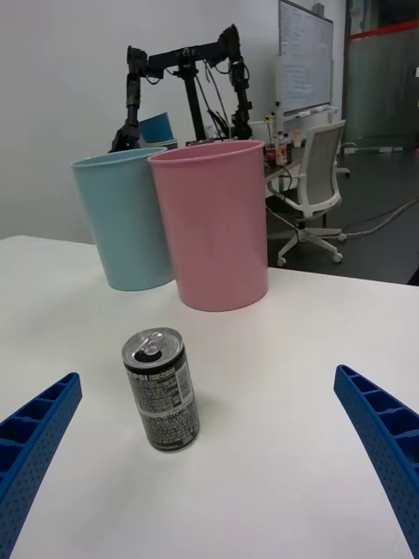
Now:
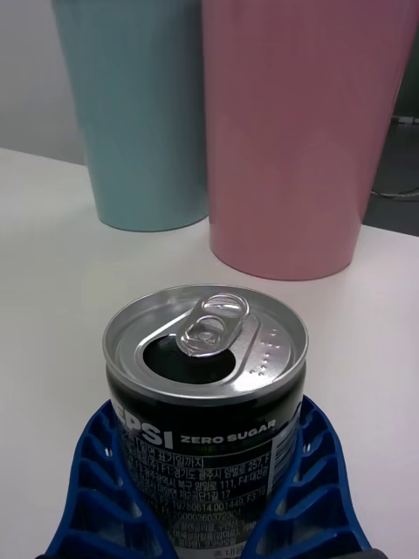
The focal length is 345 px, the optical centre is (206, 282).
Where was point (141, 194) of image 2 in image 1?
[133, 267]
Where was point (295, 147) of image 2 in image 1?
[207, 239]
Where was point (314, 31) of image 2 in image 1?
[202, 189]
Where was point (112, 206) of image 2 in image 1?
[116, 276]
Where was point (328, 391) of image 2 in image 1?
[231, 365]
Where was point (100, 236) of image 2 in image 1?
[110, 296]
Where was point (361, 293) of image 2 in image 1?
[265, 313]
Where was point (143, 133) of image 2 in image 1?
[130, 233]
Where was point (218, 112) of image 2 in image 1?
[167, 224]
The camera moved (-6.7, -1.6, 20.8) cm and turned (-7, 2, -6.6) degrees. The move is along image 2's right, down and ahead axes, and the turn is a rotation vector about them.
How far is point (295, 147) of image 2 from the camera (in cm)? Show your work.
In image 1: (207, 239)
Lens distortion: small
With the camera's turn undone = (207, 239) rotated by (7, -2, 6.6) degrees = (202, 195)
Parallax in x = 202 - 295 = -93 px
Pixels from centre = 202 - 206 = -4 px
Depth = (focal length × move right - pixels from centre × move ahead) / parallax = (345 × (-6.7) - (-4) × 20.8) / (-93) = (-2311.5 - (-83.2)) / (-93) = -2228.3 / (-93) = 24.0 cm
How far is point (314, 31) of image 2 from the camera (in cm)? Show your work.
In image 1: (202, 189)
Lens distortion: too large to triangulate
Depth ≈ 20.2 cm
